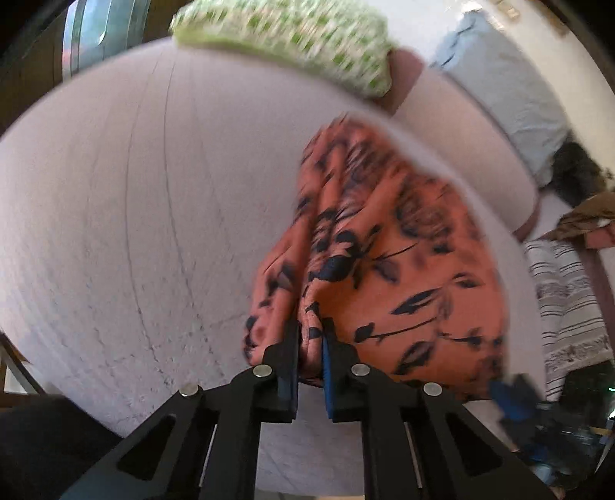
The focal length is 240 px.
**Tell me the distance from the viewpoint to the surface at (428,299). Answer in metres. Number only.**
0.130

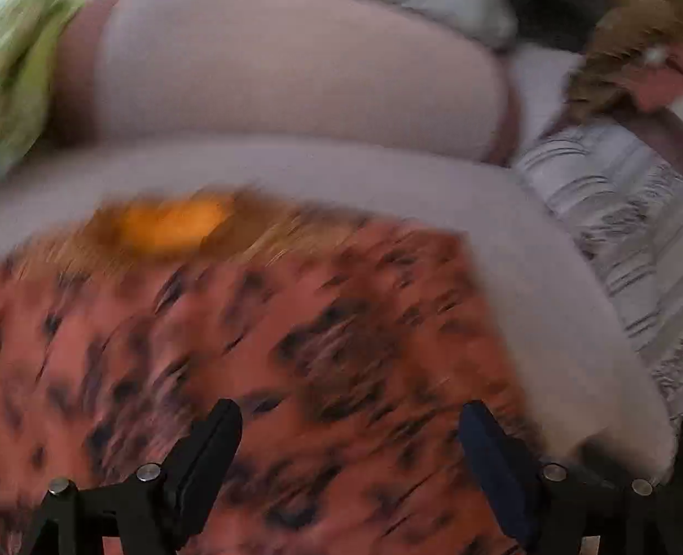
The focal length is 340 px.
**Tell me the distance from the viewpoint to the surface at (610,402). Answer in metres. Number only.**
0.253

